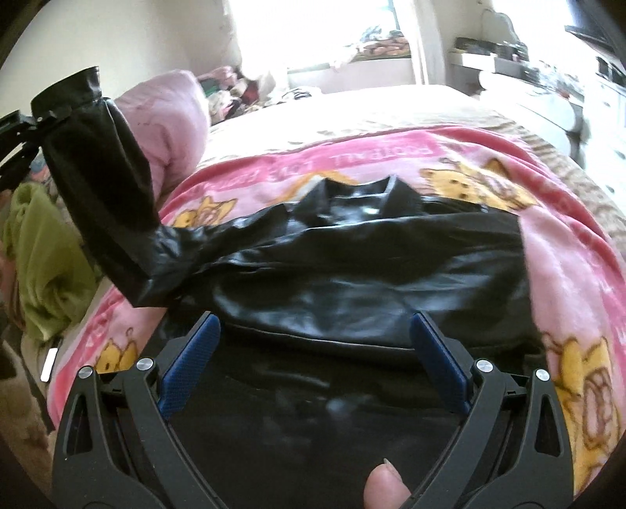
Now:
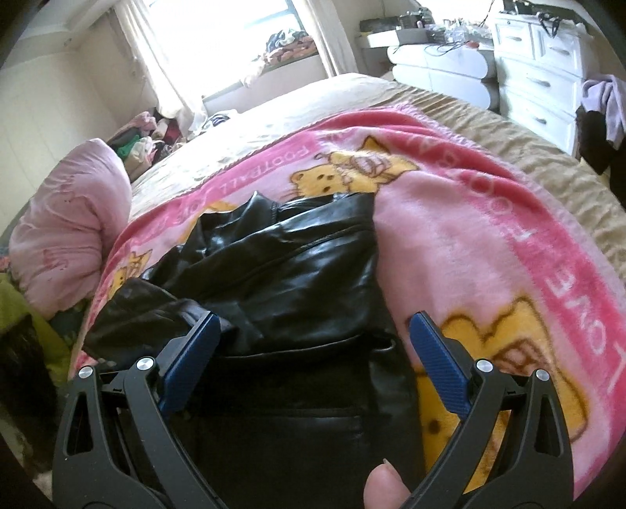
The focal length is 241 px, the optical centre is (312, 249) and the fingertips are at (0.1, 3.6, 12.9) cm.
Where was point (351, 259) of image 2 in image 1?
[515, 271]
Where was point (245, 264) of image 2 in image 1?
[401, 246]
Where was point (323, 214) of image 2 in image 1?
[487, 222]
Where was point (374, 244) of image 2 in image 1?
[524, 262]
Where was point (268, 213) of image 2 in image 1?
[412, 200]
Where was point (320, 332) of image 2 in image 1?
[489, 332]
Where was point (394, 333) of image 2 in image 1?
[543, 344]
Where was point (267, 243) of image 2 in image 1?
[433, 232]
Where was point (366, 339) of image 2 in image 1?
[525, 345]
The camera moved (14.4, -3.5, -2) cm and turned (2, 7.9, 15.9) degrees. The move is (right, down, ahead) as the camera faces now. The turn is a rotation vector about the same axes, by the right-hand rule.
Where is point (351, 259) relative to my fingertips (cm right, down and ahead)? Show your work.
Match in image 1: (515, 271)
Lens distortion: too large to triangulate
Estimated depth ≈ 23.5 cm
Right of the camera = (x − centre x) × depth / focal length = (351 − 312) × 23.5 / 241 = 3.8 cm
Down from the camera = (y − centre y) × depth / focal length = (259 − 249) × 23.5 / 241 = 1.0 cm
From the fingertips = (right, down, depth) − fingertips = (3.8, 1.0, 23.5) − (0.1, 3.6, 12.9) = (3.7, -2.6, 10.6) cm
Would closing now pinch that exact spot? no
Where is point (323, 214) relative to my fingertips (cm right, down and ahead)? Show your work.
Match in image 1: (487, 222)
Lens distortion: too large to triangulate
Estimated depth ≈ 28.1 cm
Right of the camera = (x − centre x) × depth / focal length = (323 − 312) × 28.1 / 241 = 1.3 cm
Down from the camera = (y − centre y) × depth / focal length = (214 − 249) × 28.1 / 241 = -4.1 cm
From the fingertips = (right, down, depth) − fingertips = (1.3, -4.1, 28.1) − (0.1, 3.6, 12.9) = (1.2, -7.7, 15.2) cm
Would closing now pinch that exact spot? no
